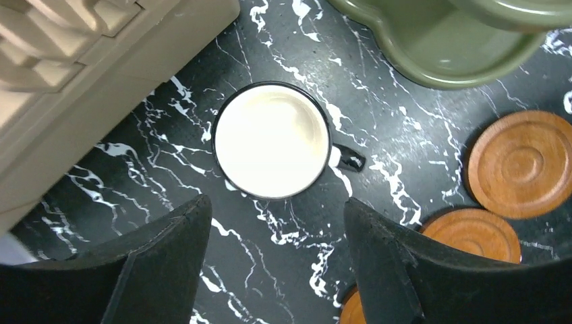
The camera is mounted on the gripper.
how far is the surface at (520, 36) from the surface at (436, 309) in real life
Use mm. 321
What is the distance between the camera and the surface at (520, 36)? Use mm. 270
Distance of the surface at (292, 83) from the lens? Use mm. 296
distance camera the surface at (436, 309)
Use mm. 61
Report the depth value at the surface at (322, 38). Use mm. 288
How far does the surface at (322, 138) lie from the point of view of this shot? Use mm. 210
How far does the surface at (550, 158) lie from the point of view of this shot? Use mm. 288
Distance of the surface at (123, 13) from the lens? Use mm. 123
